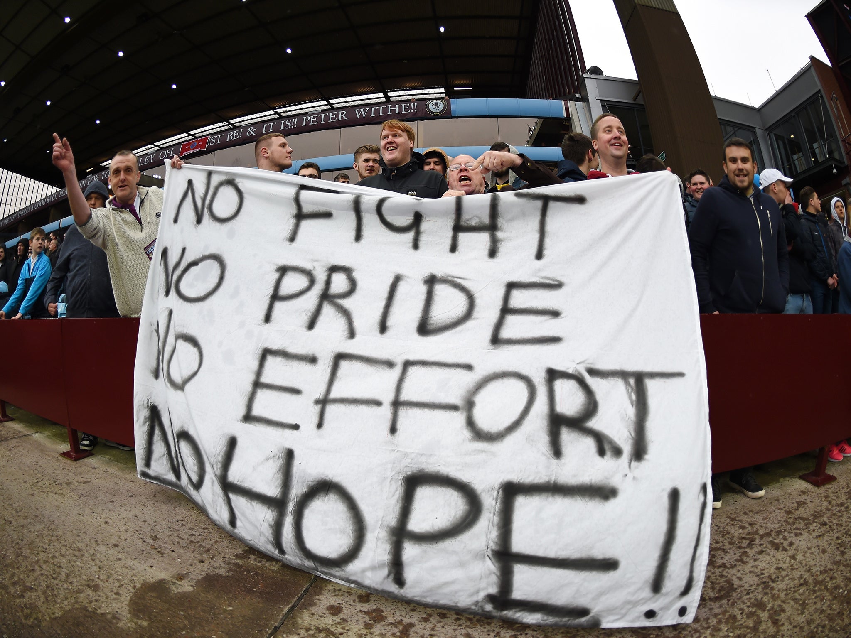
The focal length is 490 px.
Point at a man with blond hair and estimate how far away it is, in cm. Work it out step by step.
Location: (404, 166)
Edge pixels: (381, 125), (429, 198)
Span in the image = sqrt((429 - 381)^2 + (198 - 125)^2) = 87 px
Physical span ≈ 46.1 cm
Distance = focal length * physical span / span in the image = 490 * 46.1 / 87 = 259.6 cm
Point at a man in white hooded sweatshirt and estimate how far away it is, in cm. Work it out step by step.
Location: (117, 223)
Edge pixels: (55, 133), (141, 310)
Span in the image = sqrt((141 - 55)^2 + (310 - 133)^2) = 197 px
Physical span ≈ 103.2 cm
Distance = focal length * physical span / span in the image = 490 * 103.2 / 197 = 256.7 cm
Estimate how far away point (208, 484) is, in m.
1.783
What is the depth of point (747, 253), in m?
2.314
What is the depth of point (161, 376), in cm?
197.6
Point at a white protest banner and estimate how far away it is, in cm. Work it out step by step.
Location: (436, 387)
Edge pixels: (147, 306), (709, 468)
Span in the image = sqrt((709 - 147)^2 + (468 - 306)^2) = 585 px
Physical span ≈ 190.5 cm
Distance = focal length * physical span / span in the image = 490 * 190.5 / 585 = 159.6 cm
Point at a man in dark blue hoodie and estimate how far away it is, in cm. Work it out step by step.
Location: (739, 258)
Edge pixels: (737, 138), (742, 492)
Span in the image = sqrt((742 - 737)^2 + (492 - 138)^2) = 354 px
Physical span ≈ 171.4 cm
Distance = focal length * physical span / span in the image = 490 * 171.4 / 354 = 237.2 cm
